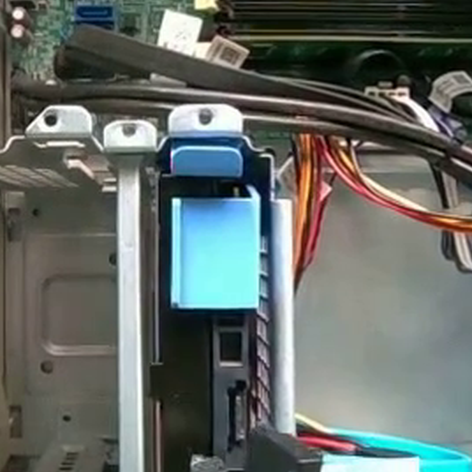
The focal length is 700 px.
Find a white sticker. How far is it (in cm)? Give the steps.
Pixel: (453, 83)
Opposite edges: (431, 103), (469, 77)
Size in pixels = √((469 - 431)² + (103 - 77)²) = 46 px
Real size ≈ 1.8 cm
Distance = focal length · real size / size in pixels = 700 · 1.8 / 46 = 27.4 cm
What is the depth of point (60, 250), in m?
0.32
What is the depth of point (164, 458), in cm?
16.6
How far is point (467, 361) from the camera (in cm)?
32.5
